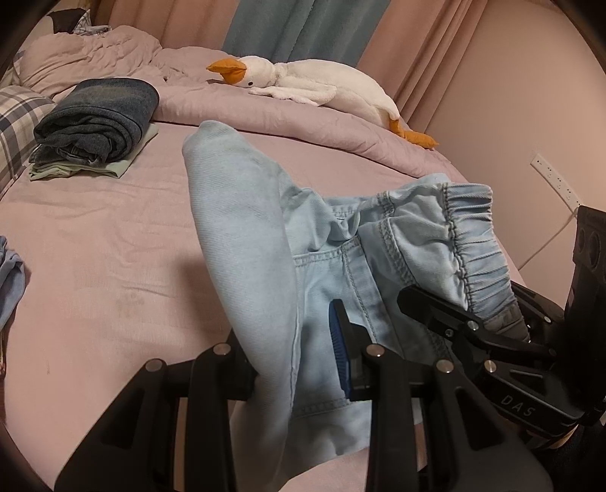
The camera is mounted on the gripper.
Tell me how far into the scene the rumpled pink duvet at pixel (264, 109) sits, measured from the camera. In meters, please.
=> ~0.472 meters
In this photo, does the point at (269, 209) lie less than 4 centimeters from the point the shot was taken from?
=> no
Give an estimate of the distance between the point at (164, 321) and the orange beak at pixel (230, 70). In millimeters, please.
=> ~704 millimeters
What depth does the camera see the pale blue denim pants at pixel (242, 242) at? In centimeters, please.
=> ~8.4 centimeters
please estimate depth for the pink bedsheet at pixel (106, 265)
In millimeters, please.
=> ~177 millimeters
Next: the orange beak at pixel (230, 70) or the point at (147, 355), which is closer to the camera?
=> the point at (147, 355)
